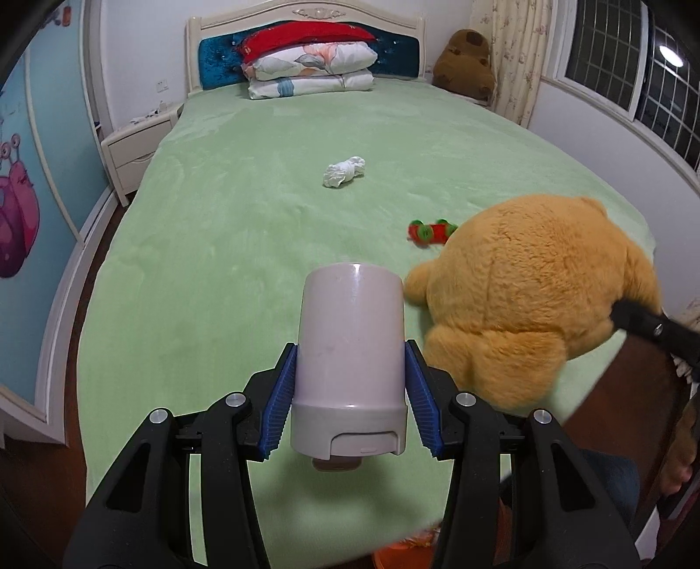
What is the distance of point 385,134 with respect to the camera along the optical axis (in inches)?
24.88

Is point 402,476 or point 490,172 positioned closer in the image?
point 402,476

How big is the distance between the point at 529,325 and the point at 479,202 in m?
0.352

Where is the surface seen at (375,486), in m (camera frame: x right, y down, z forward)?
(0.018, 0.151, 0.160)

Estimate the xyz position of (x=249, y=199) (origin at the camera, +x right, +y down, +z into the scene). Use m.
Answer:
(-0.157, -0.129, 0.376)

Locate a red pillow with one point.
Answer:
[306, 33]

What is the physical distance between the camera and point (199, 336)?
0.221 meters

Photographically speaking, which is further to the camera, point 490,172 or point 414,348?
point 490,172

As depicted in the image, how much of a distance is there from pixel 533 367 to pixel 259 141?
26.79 inches

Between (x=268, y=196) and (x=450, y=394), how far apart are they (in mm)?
383

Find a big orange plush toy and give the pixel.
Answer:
(538, 298)

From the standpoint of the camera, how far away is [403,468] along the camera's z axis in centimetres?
16.9

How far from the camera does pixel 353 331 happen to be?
0.098 m

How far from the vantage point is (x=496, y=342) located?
15.0 centimetres

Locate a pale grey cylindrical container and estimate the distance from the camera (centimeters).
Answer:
(350, 350), 9.5 centimeters

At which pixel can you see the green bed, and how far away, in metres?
(219, 245), 0.304 metres

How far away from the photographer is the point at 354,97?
1039mm

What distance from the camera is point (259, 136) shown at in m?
0.592

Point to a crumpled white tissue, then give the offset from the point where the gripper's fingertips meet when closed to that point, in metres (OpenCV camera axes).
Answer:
(344,172), offset (-0.012, -0.214, 0.275)

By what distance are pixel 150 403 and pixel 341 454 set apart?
20.2 cm

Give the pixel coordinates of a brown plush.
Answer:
[466,61]

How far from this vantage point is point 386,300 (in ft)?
0.347

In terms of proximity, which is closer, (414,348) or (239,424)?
(239,424)
